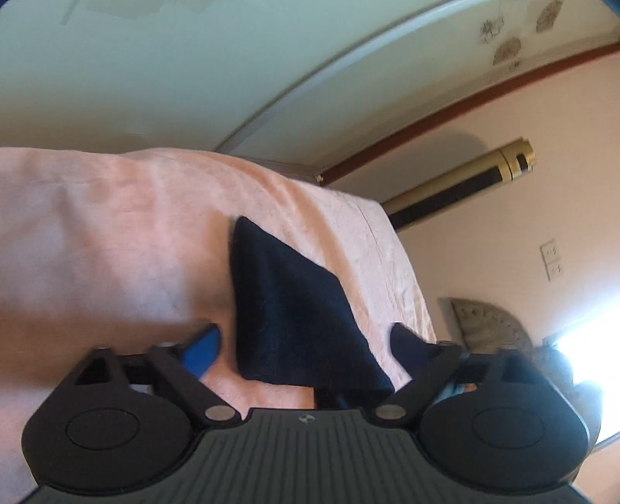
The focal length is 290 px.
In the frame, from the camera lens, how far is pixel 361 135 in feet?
3.456

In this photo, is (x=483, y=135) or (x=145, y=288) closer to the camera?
(x=145, y=288)

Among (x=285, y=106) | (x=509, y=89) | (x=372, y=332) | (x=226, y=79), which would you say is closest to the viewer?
(x=372, y=332)

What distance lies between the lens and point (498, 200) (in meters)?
1.004

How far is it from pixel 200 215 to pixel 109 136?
0.449m

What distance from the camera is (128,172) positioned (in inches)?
4.58

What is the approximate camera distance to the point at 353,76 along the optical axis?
24.23 inches

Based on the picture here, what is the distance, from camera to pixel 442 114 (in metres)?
1.035

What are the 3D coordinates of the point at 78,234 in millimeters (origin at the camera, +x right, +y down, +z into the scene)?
(-91, -9, 89)

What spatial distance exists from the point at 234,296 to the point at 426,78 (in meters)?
0.935

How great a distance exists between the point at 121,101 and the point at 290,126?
0.521 m

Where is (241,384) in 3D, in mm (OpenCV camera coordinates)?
(-33, 63, 132)

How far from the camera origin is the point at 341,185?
1311mm

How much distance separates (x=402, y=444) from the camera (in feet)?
0.158

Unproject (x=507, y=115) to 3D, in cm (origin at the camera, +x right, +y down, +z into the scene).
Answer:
(86.7, -61.8, 91.4)

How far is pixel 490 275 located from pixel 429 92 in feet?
2.581

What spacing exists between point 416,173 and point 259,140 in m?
0.717

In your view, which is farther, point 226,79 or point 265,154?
point 265,154

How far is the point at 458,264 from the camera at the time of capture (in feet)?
3.690

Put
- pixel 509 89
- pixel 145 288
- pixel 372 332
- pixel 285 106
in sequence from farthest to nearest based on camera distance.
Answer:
pixel 509 89 > pixel 285 106 > pixel 372 332 > pixel 145 288

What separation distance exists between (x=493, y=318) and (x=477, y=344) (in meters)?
0.142

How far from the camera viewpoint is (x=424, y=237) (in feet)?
3.851

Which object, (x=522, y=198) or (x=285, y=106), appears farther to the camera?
(x=522, y=198)
